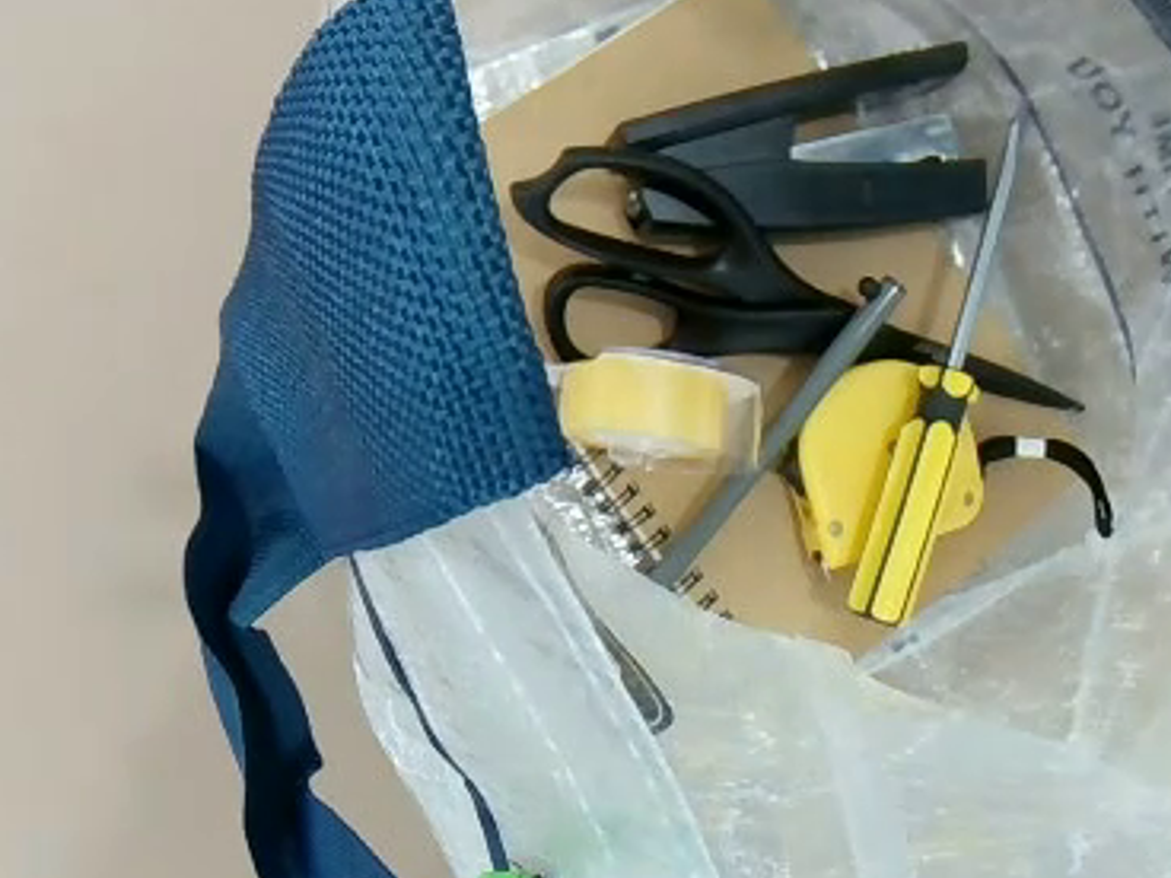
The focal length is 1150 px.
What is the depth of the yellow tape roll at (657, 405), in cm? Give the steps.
Real span ≈ 3.7 cm
Edges: (645, 472), (669, 357)
Span in the image = sqrt((669 - 645)^2 + (472 - 357)^2) = 117 px
Distance = focal length * real span / span in the image = 1150 * 3.7 / 117 = 36.4 cm
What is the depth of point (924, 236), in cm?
36.8
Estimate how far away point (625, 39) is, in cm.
34.0
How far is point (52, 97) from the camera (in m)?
0.35
